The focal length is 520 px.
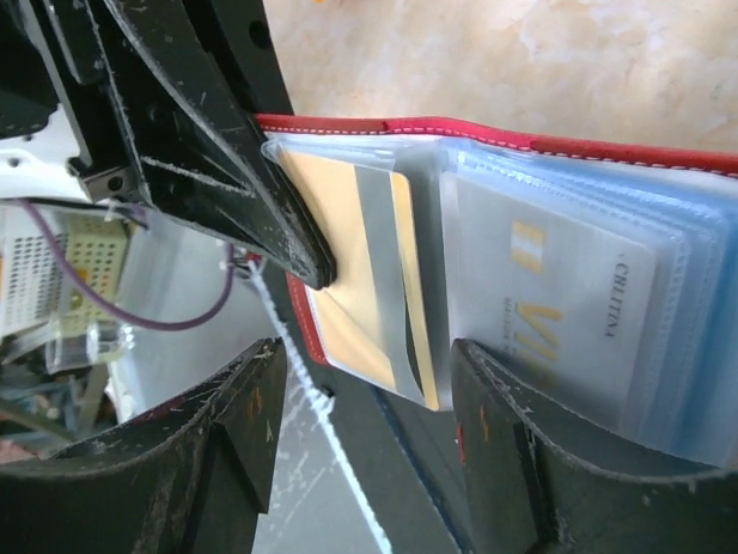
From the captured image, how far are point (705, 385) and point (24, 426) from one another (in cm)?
378.2

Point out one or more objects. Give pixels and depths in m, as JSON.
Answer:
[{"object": "thin credit cards", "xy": [554, 298], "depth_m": 0.116}]

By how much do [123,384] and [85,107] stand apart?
733mm

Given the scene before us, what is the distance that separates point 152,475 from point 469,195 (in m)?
0.09

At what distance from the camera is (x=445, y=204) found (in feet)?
0.43

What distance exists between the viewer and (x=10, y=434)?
302.5 centimetres

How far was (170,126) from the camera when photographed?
0.598ft

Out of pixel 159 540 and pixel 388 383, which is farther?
pixel 388 383

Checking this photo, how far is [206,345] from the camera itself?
0.56m

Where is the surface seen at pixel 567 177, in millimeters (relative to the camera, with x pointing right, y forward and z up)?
(41, 106, 21)

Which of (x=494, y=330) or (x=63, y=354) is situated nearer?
(x=494, y=330)

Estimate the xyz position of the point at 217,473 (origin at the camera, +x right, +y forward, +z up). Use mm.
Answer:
(-25, 87, -33)

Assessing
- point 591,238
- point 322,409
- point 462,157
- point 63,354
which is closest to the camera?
point 591,238

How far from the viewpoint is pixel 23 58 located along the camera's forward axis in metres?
0.24

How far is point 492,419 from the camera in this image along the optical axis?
9.8 cm

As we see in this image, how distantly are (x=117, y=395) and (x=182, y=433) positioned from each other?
0.87m

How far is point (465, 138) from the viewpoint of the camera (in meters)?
0.12

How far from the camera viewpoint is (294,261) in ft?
0.56
